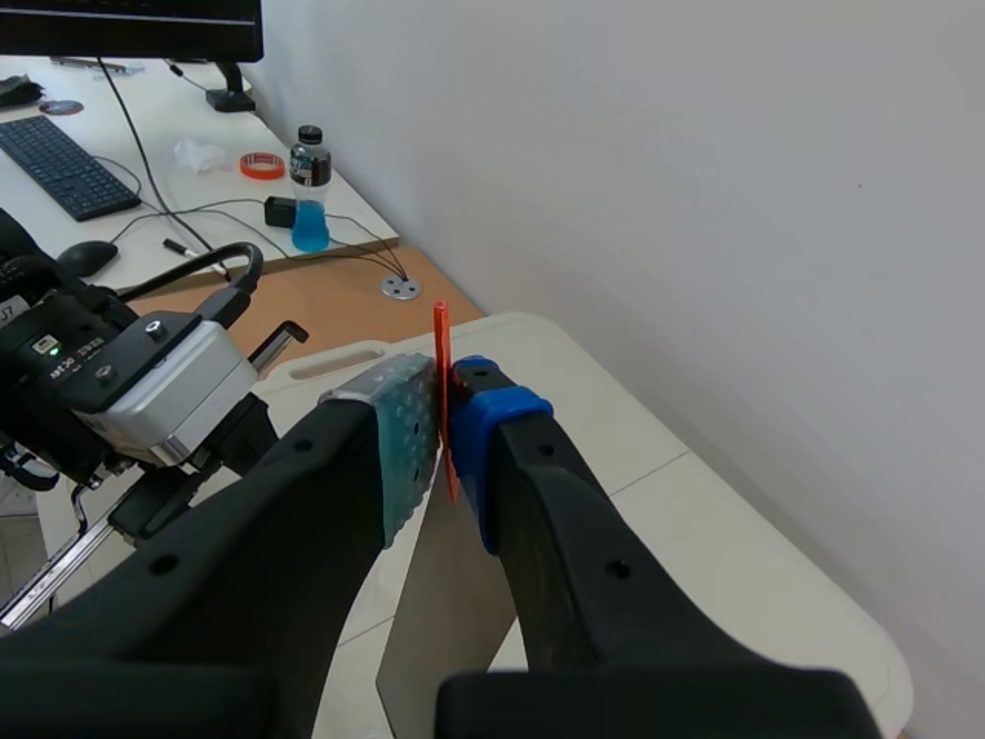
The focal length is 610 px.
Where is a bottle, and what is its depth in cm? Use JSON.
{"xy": [310, 154], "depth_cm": 100.4}
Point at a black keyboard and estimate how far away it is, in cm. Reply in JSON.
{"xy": [59, 165], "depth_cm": 113.9}
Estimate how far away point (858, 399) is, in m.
0.614
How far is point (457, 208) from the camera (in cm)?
107.1
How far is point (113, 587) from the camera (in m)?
0.060
